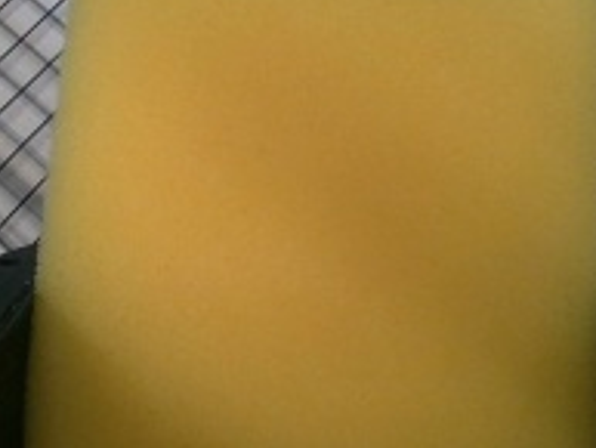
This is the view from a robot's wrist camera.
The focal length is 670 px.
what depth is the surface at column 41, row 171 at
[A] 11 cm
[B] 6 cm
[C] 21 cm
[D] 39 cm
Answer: C
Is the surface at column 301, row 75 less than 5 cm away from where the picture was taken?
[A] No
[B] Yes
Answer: A
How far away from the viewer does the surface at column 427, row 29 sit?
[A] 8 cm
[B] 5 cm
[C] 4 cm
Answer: A
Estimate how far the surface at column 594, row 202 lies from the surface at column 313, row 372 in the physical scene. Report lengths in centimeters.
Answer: 4 cm
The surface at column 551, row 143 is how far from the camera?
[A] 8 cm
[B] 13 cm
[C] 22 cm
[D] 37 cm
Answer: A
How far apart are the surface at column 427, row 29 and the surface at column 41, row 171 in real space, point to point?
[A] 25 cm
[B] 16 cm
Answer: B
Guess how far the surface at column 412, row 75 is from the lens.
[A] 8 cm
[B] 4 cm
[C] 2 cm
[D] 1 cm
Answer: A
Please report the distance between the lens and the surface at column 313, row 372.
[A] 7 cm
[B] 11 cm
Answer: A
